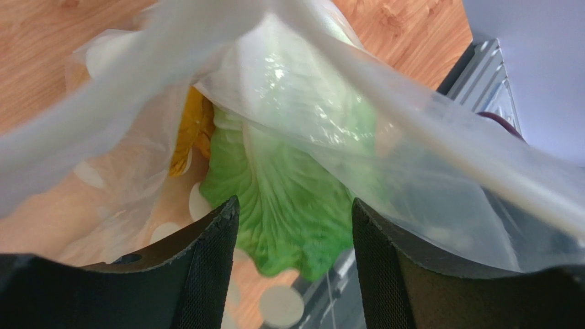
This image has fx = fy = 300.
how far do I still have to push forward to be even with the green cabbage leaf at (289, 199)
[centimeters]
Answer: 1.8 cm.
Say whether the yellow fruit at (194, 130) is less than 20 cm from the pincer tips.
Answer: Yep.
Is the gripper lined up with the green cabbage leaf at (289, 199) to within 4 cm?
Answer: Yep.
